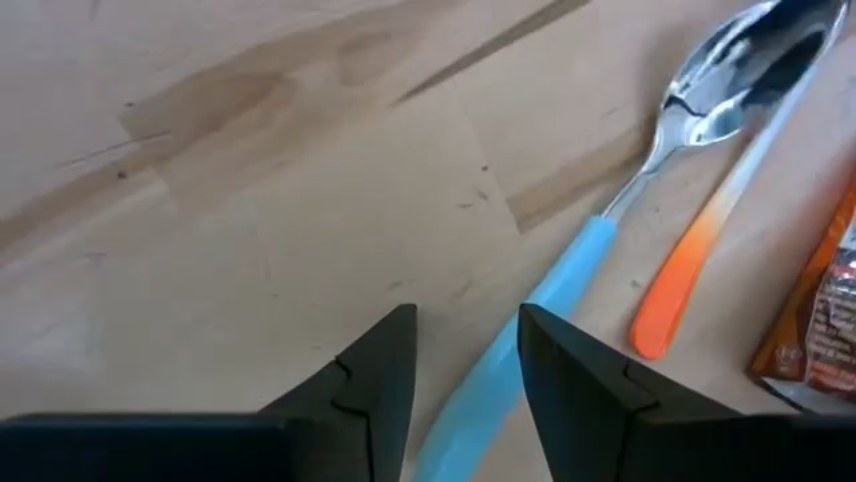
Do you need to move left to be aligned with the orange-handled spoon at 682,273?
no

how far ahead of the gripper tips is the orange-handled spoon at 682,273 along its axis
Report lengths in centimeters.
Still 2.2 centimeters.

